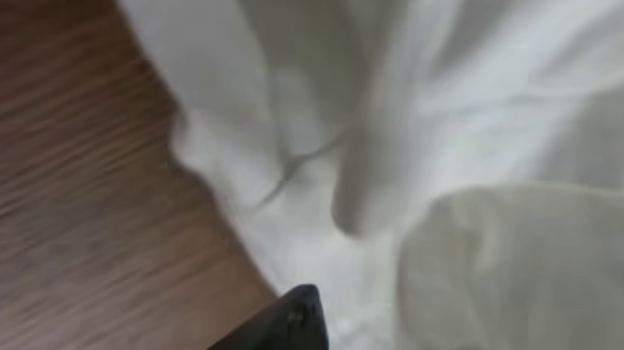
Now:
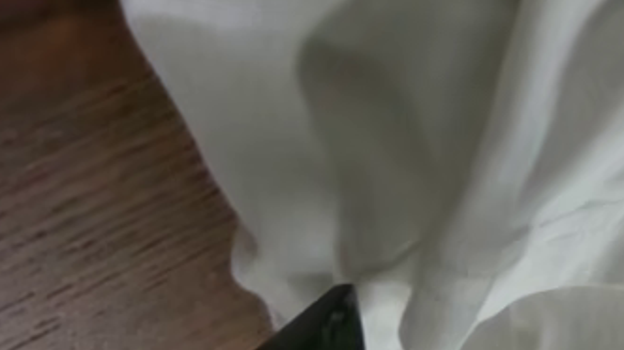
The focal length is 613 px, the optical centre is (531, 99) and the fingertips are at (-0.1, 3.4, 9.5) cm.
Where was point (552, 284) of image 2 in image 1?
[488, 177]
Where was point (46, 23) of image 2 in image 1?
out of view
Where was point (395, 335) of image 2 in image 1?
[328, 214]
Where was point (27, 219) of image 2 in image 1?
out of view
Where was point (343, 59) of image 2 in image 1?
out of view
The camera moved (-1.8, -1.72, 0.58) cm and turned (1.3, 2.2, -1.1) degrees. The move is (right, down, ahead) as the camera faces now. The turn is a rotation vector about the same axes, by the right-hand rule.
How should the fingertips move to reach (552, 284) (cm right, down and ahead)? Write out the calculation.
Match in image 1: (488, 177)
Lens distortion: small
Without the rotation = (488, 177) rotated by (-1.3, -2.2, 1.1) degrees = (462, 190)
Disparity in y = 190 - 284 = -94 px
Pixels from centre = 190 - 99 = 91 px
Depth = (focal length * move down - pixels from centre * move ahead) / disparity = (613 * (-1.72) - 91 * 0.58) / (-94) = (-1054.36 - 52.78) / (-94) = -1107.14 / (-94) = 11.8 cm
Right of the camera = (x - centre x) * depth / focal length = (552 - 531) * 11.8 / 613 = 0.4 cm
Down from the camera = (y - centre y) * depth / focal length = (284 - 99) * 11.8 / 613 = 3.6 cm
From the fingertips = (right, down, depth) - fingertips = (0.4, 3.6, 11.8) - (-0.1, 3.4, 9.5) = (0.5, 0.2, 2.3) cm
Would the fingertips close on that exact spot? no
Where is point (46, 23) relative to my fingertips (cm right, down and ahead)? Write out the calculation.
Match in image 1: out of view, so can't triangulate
Depth: about 8.2 cm
Right of the camera = (x - centre x) * depth / focal length = (46 - 531) * 8.2 / 613 = -6.5 cm
Down from the camera = (y - centre y) * depth / focal length = (23 - 99) * 8.2 / 613 = -1.0 cm
From the fingertips = (right, down, depth) - fingertips = (-6.5, -1.0, 8.2) - (-0.1, 3.4, 9.5) = (-6.4, -4.4, -1.3) cm
Would the fingertips close on that exact spot? no
